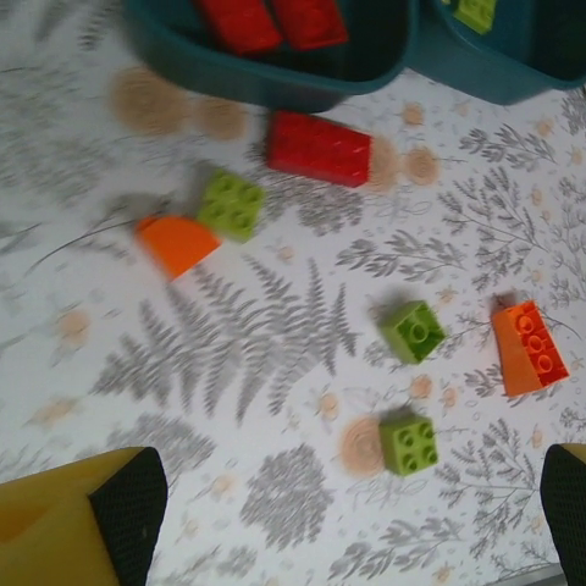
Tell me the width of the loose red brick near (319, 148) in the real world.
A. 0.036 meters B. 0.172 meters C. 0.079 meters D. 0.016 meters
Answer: A
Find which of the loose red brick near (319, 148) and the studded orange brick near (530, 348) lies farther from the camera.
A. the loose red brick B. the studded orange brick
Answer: B
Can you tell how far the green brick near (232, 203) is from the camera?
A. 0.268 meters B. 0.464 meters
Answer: A
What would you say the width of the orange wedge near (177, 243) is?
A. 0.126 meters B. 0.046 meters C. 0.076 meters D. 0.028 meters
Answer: D
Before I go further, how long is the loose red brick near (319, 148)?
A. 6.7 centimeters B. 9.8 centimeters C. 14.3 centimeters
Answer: A
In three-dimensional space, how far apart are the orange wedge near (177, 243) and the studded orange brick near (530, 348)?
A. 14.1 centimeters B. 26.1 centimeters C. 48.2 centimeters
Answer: B
